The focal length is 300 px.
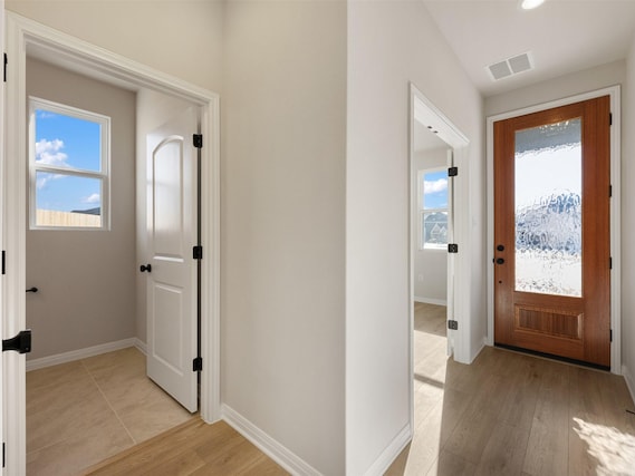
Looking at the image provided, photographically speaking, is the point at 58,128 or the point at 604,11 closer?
the point at 604,11

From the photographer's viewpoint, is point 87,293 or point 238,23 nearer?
point 238,23

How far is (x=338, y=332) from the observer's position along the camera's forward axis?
4.50ft

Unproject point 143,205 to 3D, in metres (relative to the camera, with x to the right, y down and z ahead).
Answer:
(-1.85, -0.35, 3.28)

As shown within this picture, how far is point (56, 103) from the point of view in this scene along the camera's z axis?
2.97m

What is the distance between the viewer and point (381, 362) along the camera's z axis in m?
1.58

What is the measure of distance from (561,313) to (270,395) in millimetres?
2830

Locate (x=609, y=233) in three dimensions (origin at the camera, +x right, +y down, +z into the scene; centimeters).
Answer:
(260, -4, 254)

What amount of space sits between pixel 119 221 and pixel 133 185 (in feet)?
1.39

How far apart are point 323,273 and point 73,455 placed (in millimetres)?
1819

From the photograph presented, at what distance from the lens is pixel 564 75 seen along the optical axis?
109 inches

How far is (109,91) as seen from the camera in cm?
327

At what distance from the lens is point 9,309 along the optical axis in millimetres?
1299

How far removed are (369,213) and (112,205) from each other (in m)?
3.07

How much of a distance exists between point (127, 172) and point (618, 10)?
14.8 ft

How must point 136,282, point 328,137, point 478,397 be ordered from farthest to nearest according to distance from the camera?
1. point 136,282
2. point 478,397
3. point 328,137

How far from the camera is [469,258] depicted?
2791 millimetres

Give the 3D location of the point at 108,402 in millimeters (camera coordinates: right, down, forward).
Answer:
(-1548, 1231, 2291)

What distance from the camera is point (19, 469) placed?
1358 millimetres

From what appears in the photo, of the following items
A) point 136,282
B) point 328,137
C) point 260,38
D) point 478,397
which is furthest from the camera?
point 136,282

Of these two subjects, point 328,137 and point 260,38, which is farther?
point 260,38

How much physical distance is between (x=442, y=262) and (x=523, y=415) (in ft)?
10.8

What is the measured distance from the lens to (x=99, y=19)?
155cm
